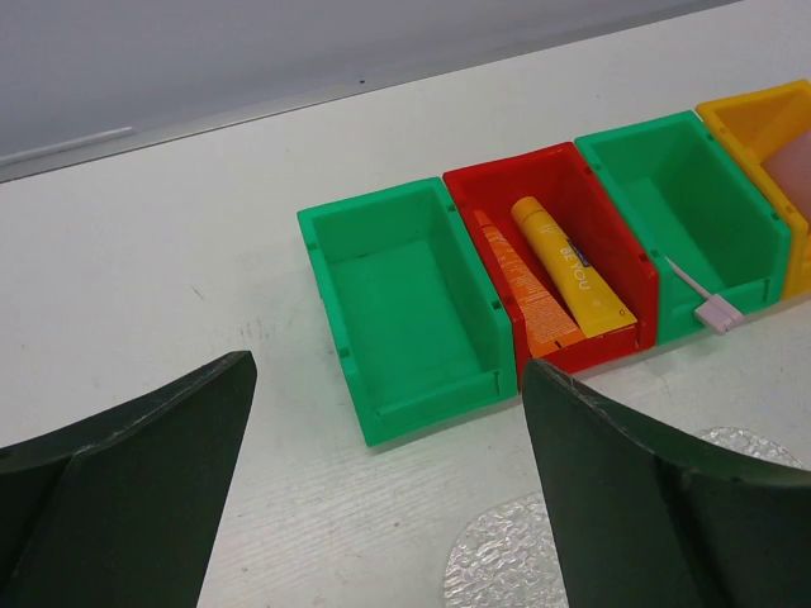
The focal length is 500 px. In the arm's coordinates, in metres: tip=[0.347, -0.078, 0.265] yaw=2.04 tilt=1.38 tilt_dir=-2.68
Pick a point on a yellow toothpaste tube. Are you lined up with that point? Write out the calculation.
Yellow toothpaste tube: at (598, 310)
Spot straight below the gripper: (392, 490)
Offset right in the image ≈ 0.159 m
Offset up in the image ≈ 0.129 m
Image right, in the arm's axes = (cos(yaw), sin(yaw)) = (cos(2.04), sin(2.04)) = (-0.452, 0.892)
Image up, in the arm's axes = (-sin(yaw), cos(yaw)) = (-0.892, -0.452)
Move = offset right × image right + offset up × image up = 0.159 × (-0.452, 0.892) + 0.129 × (-0.892, -0.452) = (-0.187, 0.084) m
Target = tip + move = (0.347, -0.078) + (-0.187, 0.084) = (0.160, 0.006) m
Length of the move = √((-0.187)² + 0.084²) = 0.205 m
Lined up (within 0.02 m)? 0.205 ≥ 0.02, so no
